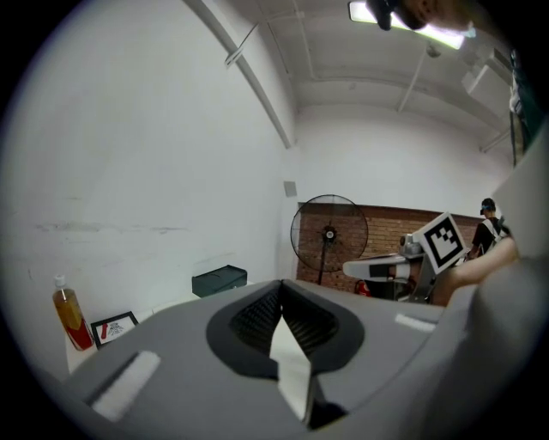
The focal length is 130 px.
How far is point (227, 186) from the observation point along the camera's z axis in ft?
2.194

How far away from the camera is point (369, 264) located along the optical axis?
0.158 meters

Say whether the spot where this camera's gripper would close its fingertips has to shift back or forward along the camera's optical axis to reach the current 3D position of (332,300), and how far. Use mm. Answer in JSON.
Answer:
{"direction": "back", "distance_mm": 41}

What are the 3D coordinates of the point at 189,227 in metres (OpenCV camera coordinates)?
(-0.349, 0.032, 0.466)

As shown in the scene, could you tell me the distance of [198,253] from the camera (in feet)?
1.681

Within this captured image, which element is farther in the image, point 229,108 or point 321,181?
point 321,181

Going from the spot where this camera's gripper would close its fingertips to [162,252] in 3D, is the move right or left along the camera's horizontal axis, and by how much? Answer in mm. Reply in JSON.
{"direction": "left", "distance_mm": 400}

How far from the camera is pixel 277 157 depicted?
4.404 ft

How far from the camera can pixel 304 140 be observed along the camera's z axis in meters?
1.683

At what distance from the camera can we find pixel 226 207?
67.1cm

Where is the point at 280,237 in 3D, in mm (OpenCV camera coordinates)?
(71, 237, 1654)

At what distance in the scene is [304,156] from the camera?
166.3 centimetres

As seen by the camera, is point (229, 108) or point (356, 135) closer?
point (229, 108)

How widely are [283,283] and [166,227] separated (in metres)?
0.477

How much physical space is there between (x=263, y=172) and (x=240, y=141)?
14.45 inches

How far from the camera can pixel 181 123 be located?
36.0cm

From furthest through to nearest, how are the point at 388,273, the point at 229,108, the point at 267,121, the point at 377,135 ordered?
1. the point at 377,135
2. the point at 267,121
3. the point at 229,108
4. the point at 388,273

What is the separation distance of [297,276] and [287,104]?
7.742 feet

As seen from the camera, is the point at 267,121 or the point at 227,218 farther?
the point at 267,121

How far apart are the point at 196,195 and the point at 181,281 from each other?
35.9cm

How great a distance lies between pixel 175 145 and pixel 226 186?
12.87 inches

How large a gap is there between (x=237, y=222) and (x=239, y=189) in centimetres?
20.3

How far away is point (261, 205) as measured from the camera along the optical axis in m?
1.066

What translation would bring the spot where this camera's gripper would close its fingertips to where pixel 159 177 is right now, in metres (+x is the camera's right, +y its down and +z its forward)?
(-0.393, -0.193, 0.225)

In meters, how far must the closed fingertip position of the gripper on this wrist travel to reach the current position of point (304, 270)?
1.852

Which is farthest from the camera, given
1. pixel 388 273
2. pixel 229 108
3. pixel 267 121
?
pixel 267 121

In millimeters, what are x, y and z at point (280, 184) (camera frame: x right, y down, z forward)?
(54, -411, 1486)
